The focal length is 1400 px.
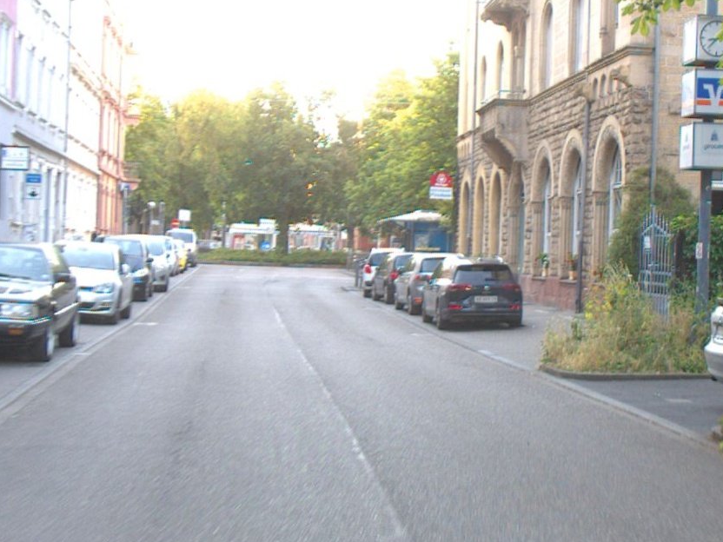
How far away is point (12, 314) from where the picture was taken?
16640mm

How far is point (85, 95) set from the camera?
6194cm

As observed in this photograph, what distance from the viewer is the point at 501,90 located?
44.2m

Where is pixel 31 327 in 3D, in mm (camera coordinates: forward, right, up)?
(16550, -3873, -626)

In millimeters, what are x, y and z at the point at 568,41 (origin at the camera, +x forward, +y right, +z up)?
(34539, 5114, 5422)

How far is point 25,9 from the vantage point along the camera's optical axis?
146 feet

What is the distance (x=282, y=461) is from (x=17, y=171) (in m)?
36.5

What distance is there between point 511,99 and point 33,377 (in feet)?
82.7

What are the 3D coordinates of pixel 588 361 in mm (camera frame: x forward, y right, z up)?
(18335, 2970, -1127)

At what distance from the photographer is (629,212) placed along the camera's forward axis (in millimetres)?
28412

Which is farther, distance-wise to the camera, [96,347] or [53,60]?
[53,60]

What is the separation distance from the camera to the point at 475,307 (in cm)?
2827

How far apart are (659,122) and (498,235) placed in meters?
16.1

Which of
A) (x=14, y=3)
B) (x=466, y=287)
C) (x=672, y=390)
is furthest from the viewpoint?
(x=14, y=3)

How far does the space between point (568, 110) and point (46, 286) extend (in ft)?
63.4

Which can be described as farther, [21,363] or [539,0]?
[539,0]

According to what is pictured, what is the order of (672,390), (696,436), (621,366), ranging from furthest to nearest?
(621,366), (672,390), (696,436)

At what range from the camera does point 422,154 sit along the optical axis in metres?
68.2

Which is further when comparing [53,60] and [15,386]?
[53,60]

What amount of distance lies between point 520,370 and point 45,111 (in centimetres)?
3440

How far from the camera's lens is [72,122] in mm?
58098

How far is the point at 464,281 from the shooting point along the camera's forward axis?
2854 cm

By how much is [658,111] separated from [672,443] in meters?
17.8
